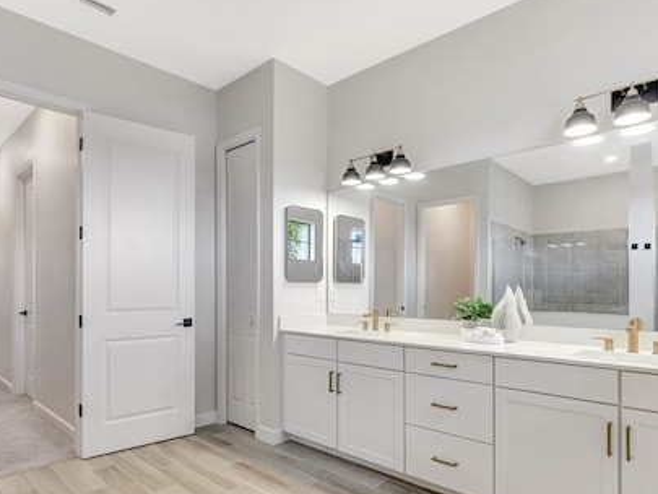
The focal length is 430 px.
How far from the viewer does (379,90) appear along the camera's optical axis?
3372mm

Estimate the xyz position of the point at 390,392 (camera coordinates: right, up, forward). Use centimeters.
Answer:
(36, -87, 245)

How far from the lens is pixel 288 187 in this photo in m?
3.35

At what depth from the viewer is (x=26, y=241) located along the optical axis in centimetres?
442

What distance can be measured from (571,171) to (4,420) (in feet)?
15.5

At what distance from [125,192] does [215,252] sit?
86 centimetres

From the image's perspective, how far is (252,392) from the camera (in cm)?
334

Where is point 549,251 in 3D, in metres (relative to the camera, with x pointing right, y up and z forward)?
(1.28, -0.03, 2.49)

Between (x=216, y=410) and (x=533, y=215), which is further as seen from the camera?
(x=216, y=410)

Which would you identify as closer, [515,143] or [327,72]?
[515,143]

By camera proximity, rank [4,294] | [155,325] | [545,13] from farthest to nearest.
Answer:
[4,294], [155,325], [545,13]

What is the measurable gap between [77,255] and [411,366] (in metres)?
2.34

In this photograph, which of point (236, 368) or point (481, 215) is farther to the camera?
point (236, 368)

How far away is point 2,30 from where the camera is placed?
2725 millimetres

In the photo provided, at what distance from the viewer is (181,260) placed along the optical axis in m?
3.32

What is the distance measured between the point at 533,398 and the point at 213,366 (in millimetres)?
2560

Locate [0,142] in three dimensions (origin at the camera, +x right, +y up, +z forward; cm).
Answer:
(-384, 120, 510)

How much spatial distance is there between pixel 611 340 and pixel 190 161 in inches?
121

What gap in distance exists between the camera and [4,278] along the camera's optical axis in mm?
5036

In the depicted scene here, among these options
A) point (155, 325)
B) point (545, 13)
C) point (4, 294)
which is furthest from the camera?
point (4, 294)

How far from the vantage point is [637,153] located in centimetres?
225

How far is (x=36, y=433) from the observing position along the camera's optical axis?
10.6ft

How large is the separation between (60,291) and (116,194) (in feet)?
3.61
